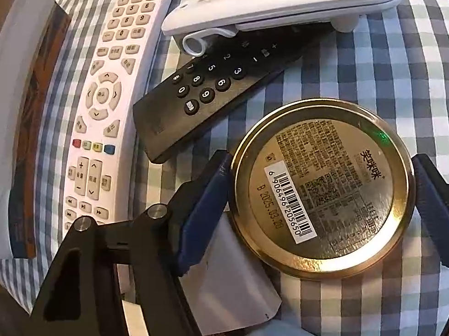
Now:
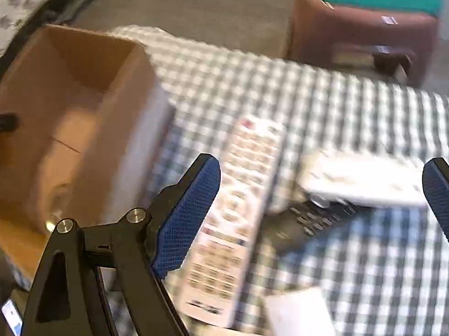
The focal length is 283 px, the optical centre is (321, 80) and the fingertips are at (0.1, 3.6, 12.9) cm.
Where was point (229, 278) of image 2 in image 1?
[101, 211]
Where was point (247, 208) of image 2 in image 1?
[115, 93]
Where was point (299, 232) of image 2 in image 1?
[181, 113]
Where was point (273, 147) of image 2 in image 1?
[155, 0]
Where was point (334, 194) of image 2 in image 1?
[211, 23]
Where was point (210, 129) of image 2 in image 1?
[99, 16]
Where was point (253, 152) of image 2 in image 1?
[130, 16]
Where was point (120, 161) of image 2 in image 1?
out of view
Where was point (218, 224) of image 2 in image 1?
[85, 128]
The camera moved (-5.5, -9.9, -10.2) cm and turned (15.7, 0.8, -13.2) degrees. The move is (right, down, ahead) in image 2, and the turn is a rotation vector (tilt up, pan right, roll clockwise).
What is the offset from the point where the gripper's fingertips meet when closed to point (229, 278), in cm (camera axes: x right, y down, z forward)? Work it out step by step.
In image 1: (101, 211)
Lens distortion: too large to triangulate
Depth by eye ≈ 18.4 cm
Right of the camera ≈ -7.7 cm
Down from the camera ≈ 16.5 cm
Offset = (right, down, depth) - fingertips = (-7.7, 16.5, 18.4) - (0.1, 3.6, 12.9) = (-7.8, 12.9, 5.5) cm
Is that point where the fingertips would close? no
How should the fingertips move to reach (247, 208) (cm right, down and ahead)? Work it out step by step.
In image 1: (115, 93)
Lens distortion: too large to triangulate
Depth by eye ≈ 22.8 cm
Right of the camera ≈ -6.7 cm
Down from the camera ≈ 11.5 cm
Offset = (right, down, depth) - fingertips = (-6.7, 11.5, 22.8) - (0.1, 3.6, 12.9) = (-6.8, 7.9, 9.9) cm
Is that point where the fingertips would close? no
